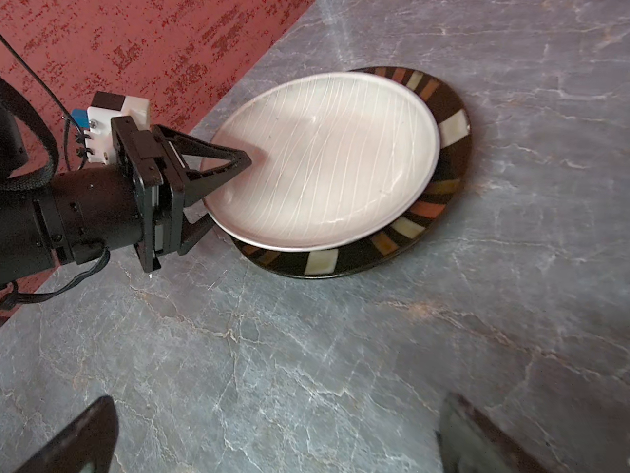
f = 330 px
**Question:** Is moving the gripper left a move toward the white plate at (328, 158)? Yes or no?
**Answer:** no

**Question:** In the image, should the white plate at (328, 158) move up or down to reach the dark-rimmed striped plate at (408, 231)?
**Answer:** down

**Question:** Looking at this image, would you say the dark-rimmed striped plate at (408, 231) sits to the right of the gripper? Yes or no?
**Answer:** yes

